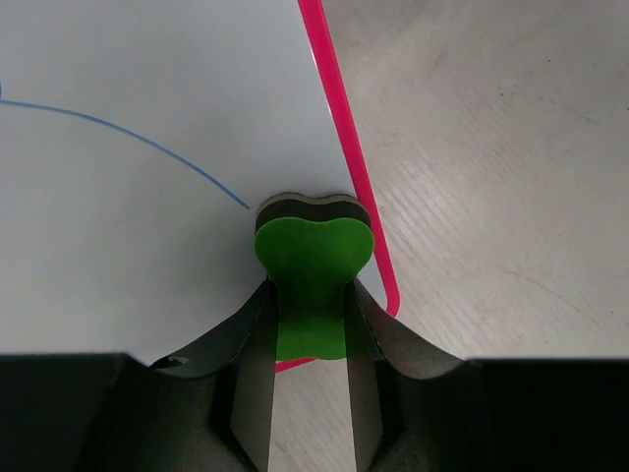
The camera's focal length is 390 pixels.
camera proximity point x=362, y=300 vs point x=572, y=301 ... Point x=362, y=300.
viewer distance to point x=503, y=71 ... 206 millimeters.
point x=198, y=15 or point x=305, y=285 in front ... Point x=198, y=15.
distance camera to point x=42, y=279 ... 135 millimeters.
